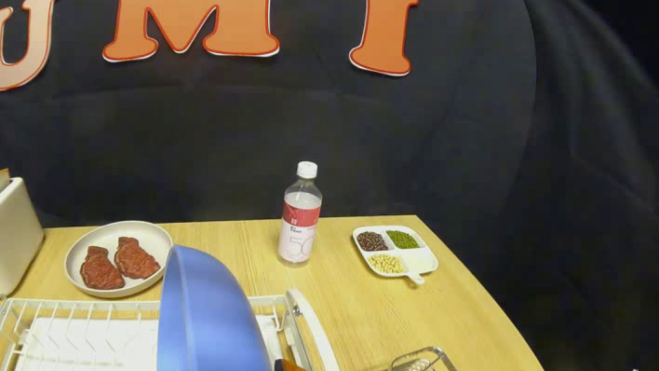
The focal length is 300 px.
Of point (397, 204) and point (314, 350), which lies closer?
point (314, 350)

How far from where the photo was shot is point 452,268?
58.1 centimetres

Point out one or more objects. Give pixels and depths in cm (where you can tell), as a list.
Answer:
- pale wooden table [481, 358]: 35.4 cm
- round blue plate [215, 358]

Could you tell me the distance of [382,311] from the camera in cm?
42.8

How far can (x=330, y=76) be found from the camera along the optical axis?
604 millimetres

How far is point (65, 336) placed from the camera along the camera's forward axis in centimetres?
22.7

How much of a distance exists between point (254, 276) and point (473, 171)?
2.168 feet

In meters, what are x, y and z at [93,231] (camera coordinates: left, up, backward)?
(0.417, -0.079, -0.421)

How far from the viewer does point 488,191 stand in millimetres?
805

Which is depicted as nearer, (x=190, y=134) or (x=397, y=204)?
(x=190, y=134)

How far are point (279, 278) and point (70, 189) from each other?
21.25 inches

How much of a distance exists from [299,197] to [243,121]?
0.25 metres

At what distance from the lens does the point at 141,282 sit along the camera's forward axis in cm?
34.5

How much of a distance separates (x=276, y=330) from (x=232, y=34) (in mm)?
583

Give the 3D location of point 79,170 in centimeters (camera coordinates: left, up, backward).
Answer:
(53.3, 6.8, -50.6)

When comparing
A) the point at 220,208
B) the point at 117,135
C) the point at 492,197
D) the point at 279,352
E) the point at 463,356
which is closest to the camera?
the point at 279,352

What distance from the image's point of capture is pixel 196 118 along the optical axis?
0.55 meters

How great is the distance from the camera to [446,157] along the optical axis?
0.78 metres
